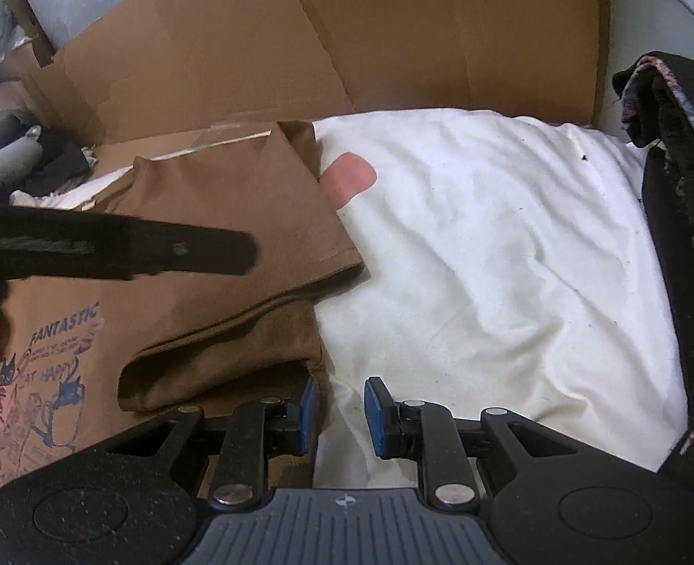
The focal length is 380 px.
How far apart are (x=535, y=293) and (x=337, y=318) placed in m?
0.106

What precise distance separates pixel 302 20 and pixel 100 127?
19.44 inches

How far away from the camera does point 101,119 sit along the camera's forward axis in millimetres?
513

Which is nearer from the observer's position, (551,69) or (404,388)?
(404,388)

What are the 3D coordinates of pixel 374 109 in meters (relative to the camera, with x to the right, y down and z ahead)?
(0.025, -0.165, 0.332)

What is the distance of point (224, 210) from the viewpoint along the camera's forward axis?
281mm

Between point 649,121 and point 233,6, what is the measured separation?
1.154ft

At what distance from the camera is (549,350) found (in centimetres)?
15.8

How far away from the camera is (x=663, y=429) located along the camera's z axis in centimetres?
10.6

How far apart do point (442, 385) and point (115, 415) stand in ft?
0.660

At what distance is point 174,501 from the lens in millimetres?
50

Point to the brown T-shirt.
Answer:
[229,298]

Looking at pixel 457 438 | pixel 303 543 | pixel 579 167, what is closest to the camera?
pixel 303 543

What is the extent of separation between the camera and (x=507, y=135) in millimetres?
234

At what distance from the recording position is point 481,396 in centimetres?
15.6

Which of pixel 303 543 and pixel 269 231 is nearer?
pixel 303 543

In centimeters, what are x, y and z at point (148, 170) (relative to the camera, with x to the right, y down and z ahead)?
(-21.6, -12.3, 35.7)

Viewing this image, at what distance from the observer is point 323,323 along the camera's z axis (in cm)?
20.5
